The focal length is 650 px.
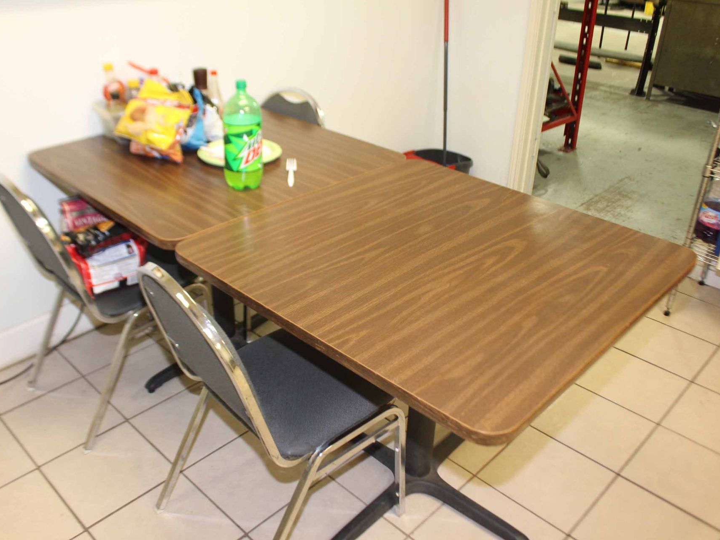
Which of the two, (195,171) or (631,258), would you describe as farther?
(195,171)

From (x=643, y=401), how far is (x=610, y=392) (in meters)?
0.10

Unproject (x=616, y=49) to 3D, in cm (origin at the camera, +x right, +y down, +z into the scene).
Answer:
(245, -210, 620)

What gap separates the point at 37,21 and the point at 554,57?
5072 mm

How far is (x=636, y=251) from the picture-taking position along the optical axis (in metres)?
1.49

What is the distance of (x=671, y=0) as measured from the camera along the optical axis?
4694 millimetres

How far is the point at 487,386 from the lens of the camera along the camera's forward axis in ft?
3.49

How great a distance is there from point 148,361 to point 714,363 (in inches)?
78.6

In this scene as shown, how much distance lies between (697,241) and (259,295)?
196 cm

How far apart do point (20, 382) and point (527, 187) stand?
242 centimetres

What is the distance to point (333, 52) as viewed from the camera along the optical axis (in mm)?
2798

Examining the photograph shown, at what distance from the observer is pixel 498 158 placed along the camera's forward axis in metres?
3.25

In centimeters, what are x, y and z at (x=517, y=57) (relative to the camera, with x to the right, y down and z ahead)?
(73, -98, 300)

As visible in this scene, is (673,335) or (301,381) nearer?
(301,381)

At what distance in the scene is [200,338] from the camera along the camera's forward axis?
120 centimetres

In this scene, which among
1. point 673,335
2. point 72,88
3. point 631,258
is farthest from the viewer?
point 673,335

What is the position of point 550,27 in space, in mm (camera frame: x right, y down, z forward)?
(852, -1083, 2895)

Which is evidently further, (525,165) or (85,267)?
(525,165)

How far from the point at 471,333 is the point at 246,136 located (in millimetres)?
841

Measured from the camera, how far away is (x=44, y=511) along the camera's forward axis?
5.63 ft

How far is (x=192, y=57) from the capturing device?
2299 mm

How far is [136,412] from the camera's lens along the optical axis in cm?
205

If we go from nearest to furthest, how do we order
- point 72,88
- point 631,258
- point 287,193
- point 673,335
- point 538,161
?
point 631,258
point 287,193
point 72,88
point 673,335
point 538,161
